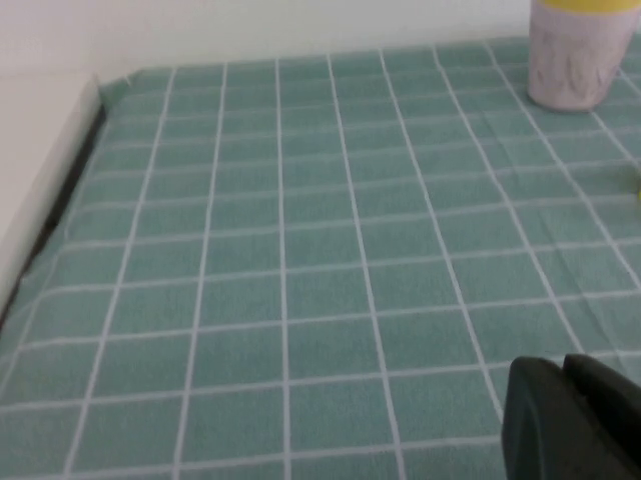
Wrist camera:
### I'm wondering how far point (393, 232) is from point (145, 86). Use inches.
12.3 inches.

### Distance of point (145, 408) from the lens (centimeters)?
30.1 centimeters.

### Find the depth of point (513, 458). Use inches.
4.3 inches.

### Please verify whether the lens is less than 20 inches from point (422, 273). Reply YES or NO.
YES.

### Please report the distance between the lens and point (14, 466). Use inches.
11.1 inches.

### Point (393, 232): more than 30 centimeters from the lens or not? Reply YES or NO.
YES.

